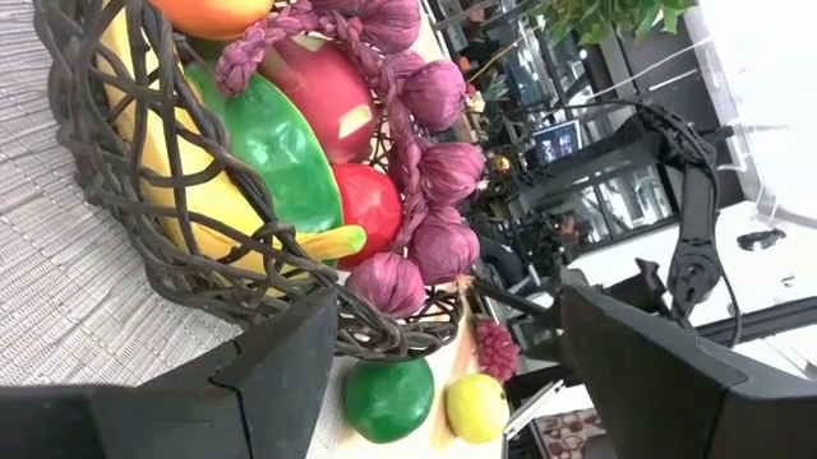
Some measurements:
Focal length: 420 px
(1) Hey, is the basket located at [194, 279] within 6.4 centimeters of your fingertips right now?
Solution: no
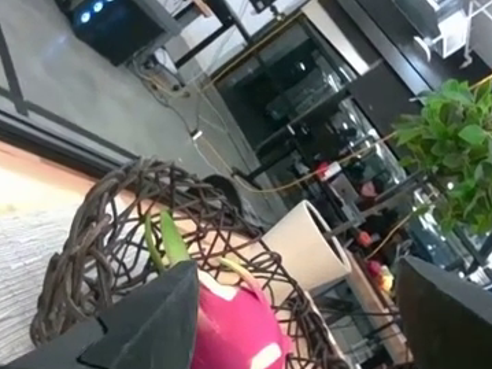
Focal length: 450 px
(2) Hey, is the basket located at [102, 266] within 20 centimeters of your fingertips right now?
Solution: yes
